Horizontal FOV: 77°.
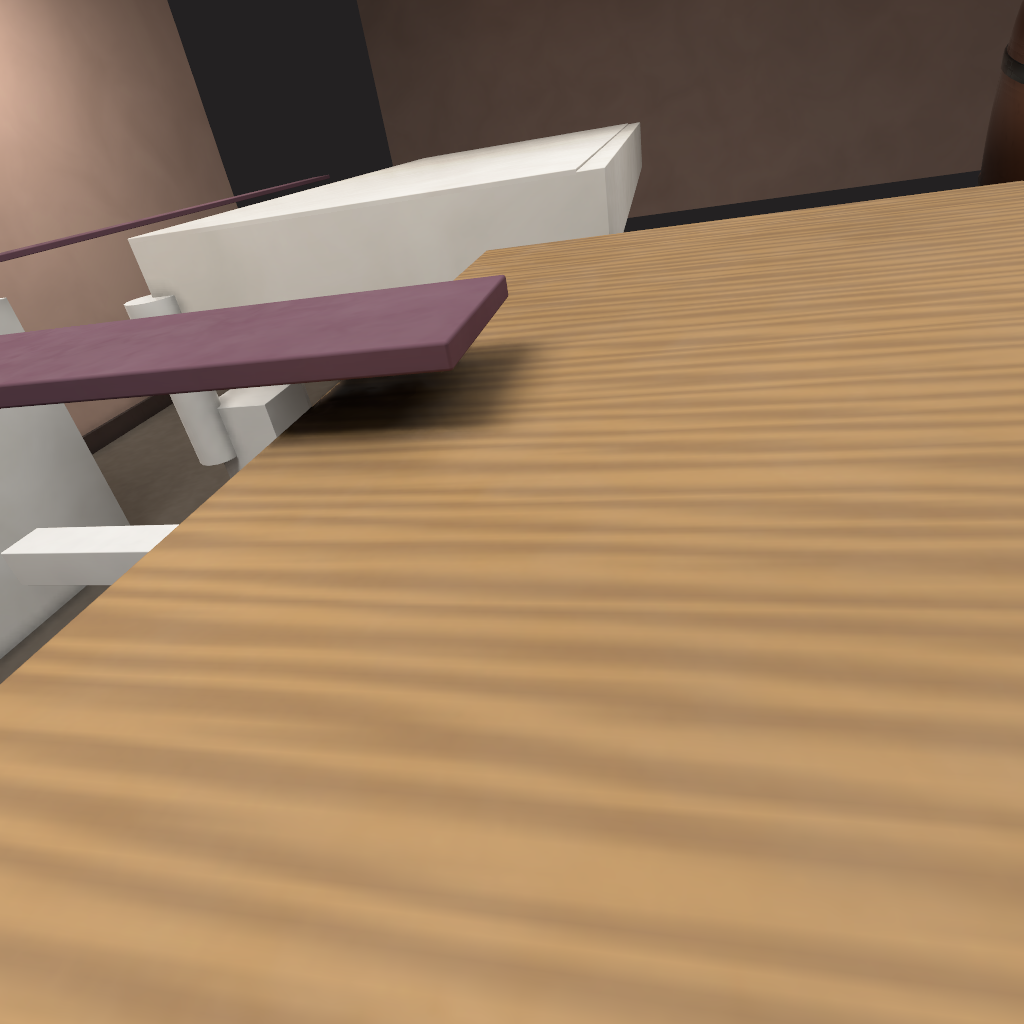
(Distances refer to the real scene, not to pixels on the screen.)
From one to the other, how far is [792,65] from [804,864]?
6642mm

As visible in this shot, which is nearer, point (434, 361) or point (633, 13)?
point (434, 361)

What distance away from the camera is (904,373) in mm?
317

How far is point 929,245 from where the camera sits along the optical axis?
0.512m

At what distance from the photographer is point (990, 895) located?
119mm

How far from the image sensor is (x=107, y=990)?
0.128m

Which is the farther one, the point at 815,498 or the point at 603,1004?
the point at 815,498

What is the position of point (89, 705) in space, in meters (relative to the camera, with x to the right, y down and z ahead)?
(-0.132, 0.060, 0.201)

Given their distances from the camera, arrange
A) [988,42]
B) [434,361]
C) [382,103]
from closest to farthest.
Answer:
[434,361] < [988,42] < [382,103]

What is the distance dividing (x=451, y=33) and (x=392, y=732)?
6.801 m

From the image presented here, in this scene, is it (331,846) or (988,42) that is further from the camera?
(988,42)

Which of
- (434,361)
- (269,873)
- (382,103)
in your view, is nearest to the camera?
(269,873)

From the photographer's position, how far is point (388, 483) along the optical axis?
301mm

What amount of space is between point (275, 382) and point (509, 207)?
1009 mm

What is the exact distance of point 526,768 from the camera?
6.20 inches

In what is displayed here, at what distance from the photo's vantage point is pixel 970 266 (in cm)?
44.9

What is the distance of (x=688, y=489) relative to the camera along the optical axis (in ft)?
0.839

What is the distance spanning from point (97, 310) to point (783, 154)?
5410 mm

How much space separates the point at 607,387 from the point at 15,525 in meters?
1.837

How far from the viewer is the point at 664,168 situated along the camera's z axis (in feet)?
18.913

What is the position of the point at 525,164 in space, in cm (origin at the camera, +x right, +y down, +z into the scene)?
(3.1, -78.8, 146.6)

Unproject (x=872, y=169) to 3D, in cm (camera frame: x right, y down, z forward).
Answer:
(305.5, -290.2, 547.5)

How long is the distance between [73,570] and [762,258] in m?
1.143
